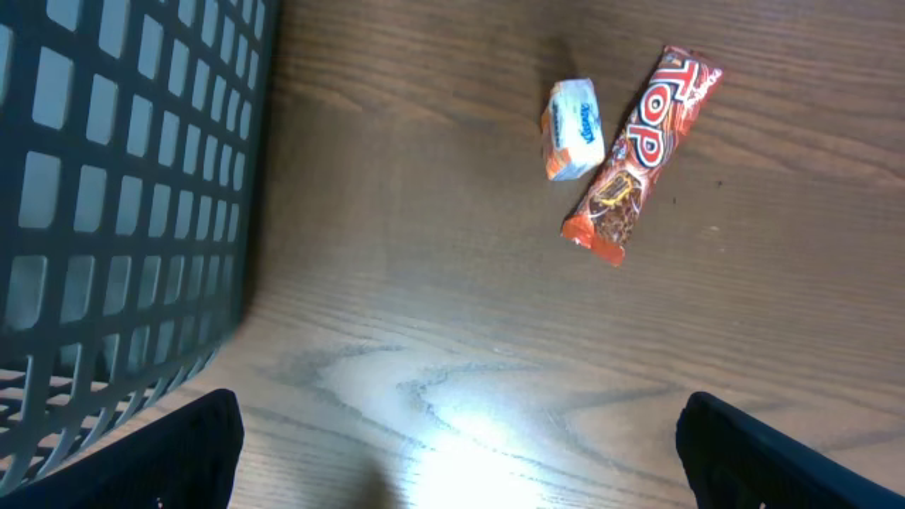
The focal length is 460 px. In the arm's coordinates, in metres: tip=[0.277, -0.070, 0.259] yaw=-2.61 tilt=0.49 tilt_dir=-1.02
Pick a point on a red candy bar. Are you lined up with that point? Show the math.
Red candy bar: pixel (686, 77)
Spot straight below the gripper: (458, 311)
Error right in the picture: about 0.168 m
Error up in the picture: about 0.179 m
Picture right, in the arm's axes = (cos(yaw), sin(yaw)) = (cos(-2.61), sin(-2.61)) = (-0.862, -0.507)
Picture up, in the arm's axes = (-sin(yaw), cos(yaw)) = (0.507, -0.862)
Move = error right * picture right + error up * picture up = 0.168 * (-0.862, -0.507) + 0.179 * (0.507, -0.862) = (-0.054, -0.239) m
Target = tip + move = (0.277, -0.070) + (-0.054, -0.239) = (0.223, -0.309) m
Distance to move = sqrt((-0.054)^2 + (-0.239)^2) = 0.245 m
Lined up (within 0.02 m)? 0.245 >= 0.02, so no
